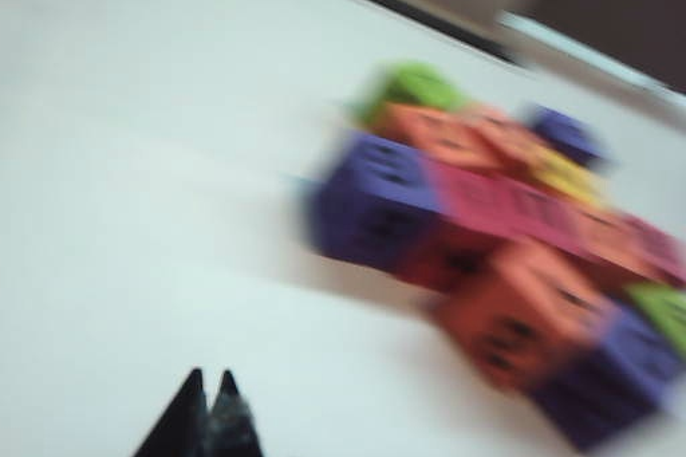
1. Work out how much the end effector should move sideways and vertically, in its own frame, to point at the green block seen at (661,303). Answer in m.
0.229 m right, 0.163 m down
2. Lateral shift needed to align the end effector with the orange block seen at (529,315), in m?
0.131 m right
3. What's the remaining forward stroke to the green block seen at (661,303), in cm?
19.7 cm
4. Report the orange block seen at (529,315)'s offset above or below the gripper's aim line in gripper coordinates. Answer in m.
0.129 m down
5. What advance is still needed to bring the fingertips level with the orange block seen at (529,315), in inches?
6.0 in
